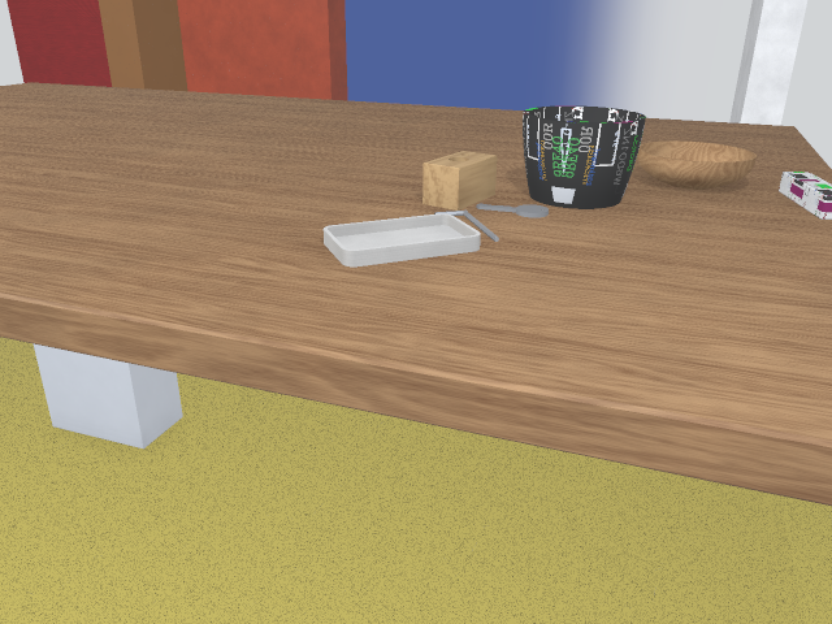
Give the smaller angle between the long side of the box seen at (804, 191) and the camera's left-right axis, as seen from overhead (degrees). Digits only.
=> 84
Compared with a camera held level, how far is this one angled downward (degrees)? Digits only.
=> 24
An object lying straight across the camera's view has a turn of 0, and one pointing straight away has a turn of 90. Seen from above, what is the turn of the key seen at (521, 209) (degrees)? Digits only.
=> 9
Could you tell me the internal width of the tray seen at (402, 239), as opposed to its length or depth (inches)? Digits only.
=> 2.1
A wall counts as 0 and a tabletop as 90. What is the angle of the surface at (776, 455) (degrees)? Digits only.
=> 0
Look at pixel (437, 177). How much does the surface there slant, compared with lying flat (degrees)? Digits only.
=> 90
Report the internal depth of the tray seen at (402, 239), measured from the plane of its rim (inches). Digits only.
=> 0.3
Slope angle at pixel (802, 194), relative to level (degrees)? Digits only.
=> 90
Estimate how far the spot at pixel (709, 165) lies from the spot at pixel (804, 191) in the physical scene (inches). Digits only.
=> 3.1
